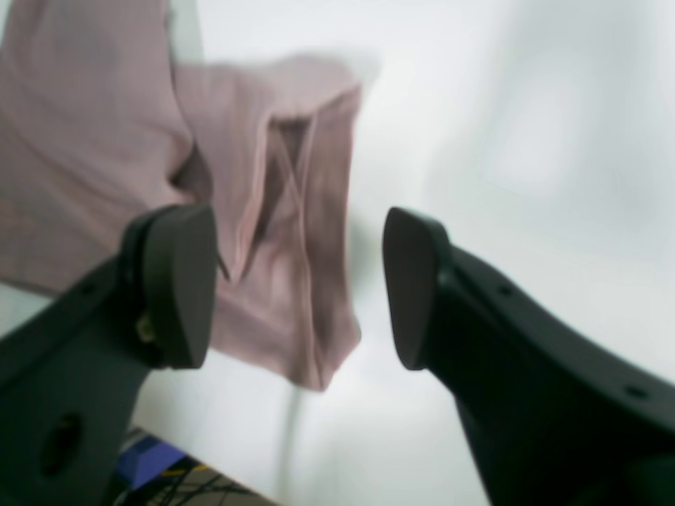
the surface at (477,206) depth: 19 centimetres
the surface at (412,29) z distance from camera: 20 centimetres
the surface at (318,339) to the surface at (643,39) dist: 20 centimetres
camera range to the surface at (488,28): 19 centimetres
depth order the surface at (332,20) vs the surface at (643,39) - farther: The surface at (332,20)
